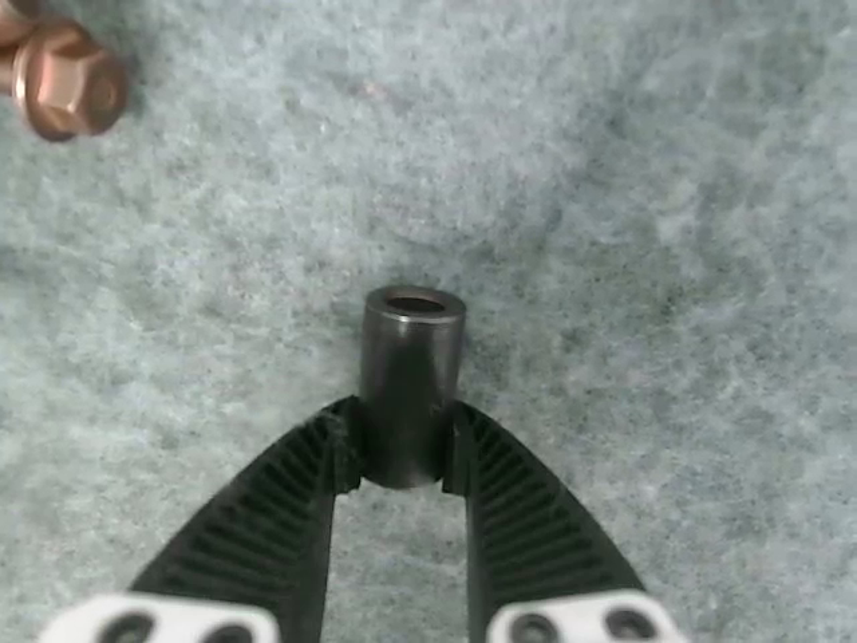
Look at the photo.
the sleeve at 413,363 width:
1.8 cm
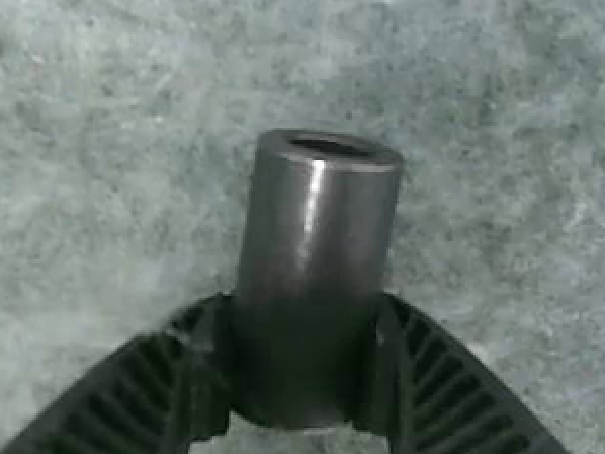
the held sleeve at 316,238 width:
2.0 cm
